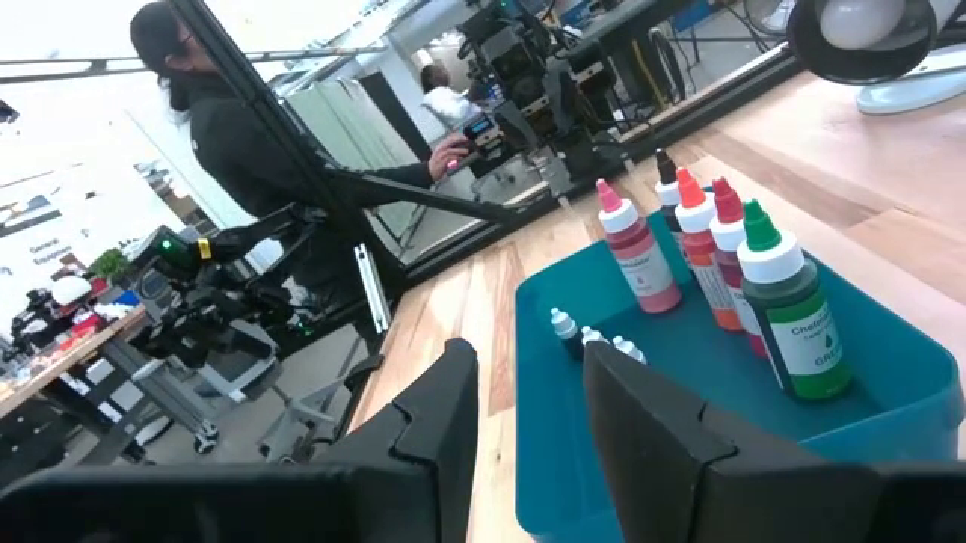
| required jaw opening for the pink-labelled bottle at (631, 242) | 3.2 centimeters |
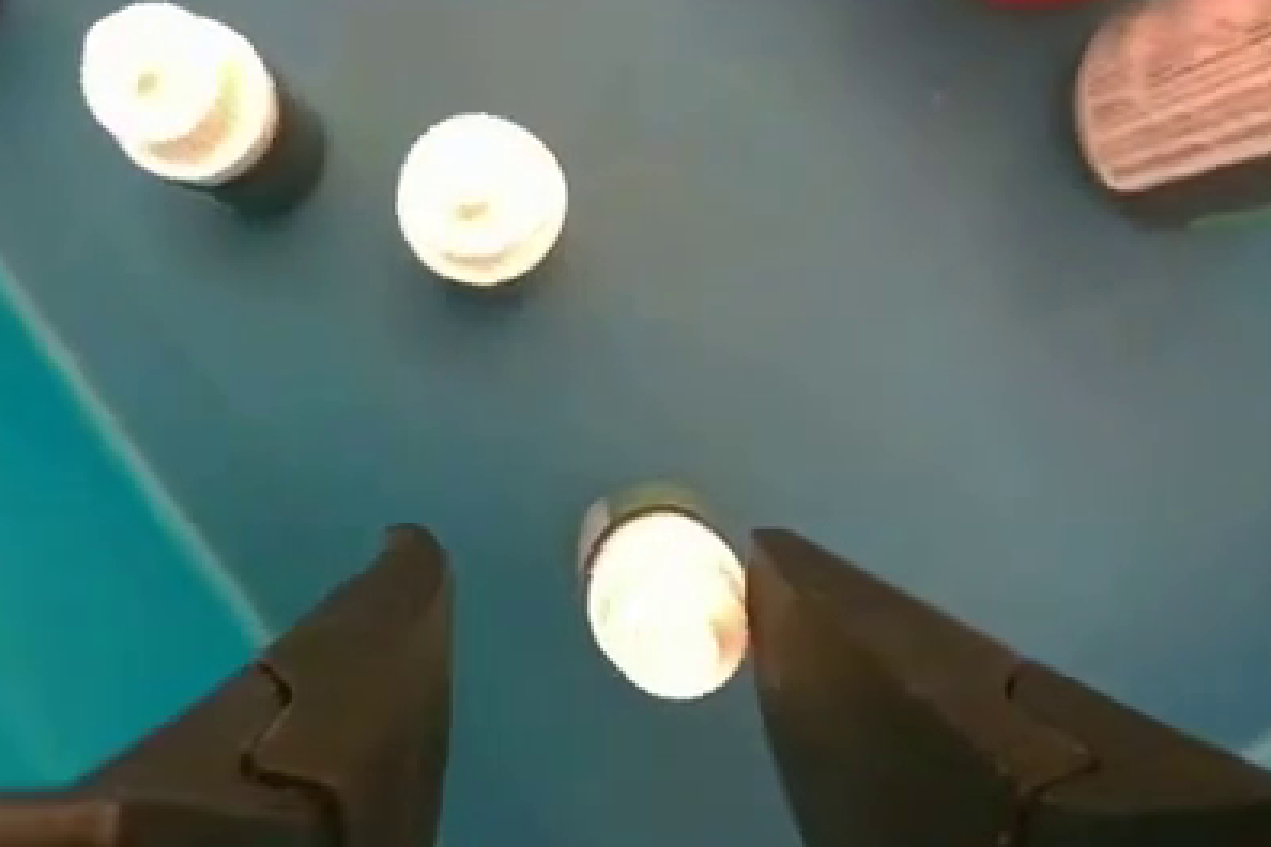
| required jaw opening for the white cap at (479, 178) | 1.8 centimeters |
